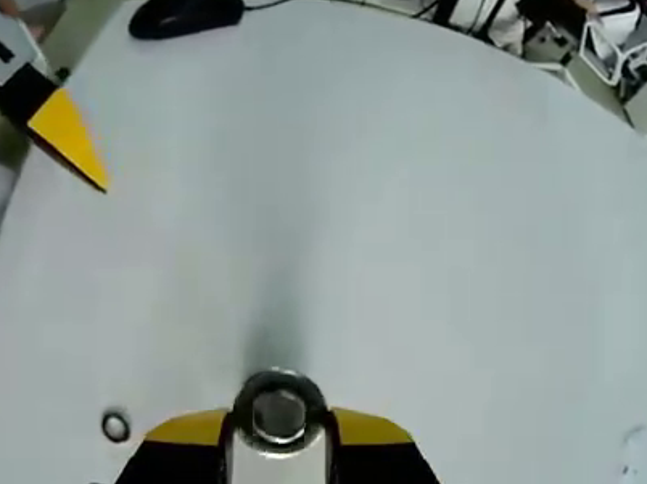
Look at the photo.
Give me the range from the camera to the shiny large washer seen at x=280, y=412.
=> 11.9 cm
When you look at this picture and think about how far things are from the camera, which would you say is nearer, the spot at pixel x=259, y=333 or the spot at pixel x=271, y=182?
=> the spot at pixel x=259, y=333
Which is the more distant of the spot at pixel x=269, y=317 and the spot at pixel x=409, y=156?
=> the spot at pixel x=409, y=156
